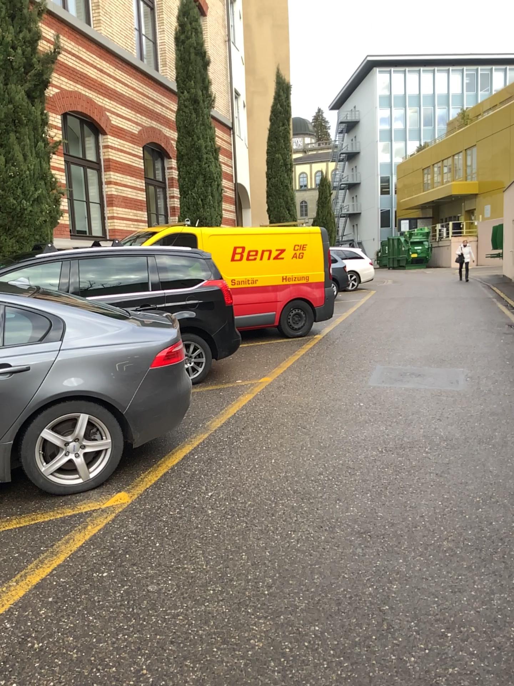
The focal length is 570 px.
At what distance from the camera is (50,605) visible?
2.55 meters

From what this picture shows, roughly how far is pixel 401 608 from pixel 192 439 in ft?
8.26

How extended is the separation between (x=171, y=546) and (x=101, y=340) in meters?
1.54

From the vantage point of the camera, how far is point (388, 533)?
10.1 ft

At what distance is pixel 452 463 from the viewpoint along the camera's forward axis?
157 inches

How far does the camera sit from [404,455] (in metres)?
4.17

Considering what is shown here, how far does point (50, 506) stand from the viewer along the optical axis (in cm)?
352

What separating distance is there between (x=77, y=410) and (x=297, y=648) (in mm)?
2096

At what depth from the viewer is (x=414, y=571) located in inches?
107

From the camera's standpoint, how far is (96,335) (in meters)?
4.03

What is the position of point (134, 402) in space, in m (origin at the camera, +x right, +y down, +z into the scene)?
(-0.83, 0.45, 3.86)

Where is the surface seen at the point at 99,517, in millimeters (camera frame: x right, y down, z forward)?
(-933, 1080, 3377)

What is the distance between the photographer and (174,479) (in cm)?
389

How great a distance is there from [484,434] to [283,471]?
1.68m

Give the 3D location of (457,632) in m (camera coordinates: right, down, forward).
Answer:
(0.82, 1.20, 2.29)

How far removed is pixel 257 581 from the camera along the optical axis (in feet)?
8.77

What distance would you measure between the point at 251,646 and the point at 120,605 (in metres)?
0.65

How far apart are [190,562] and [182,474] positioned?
115cm
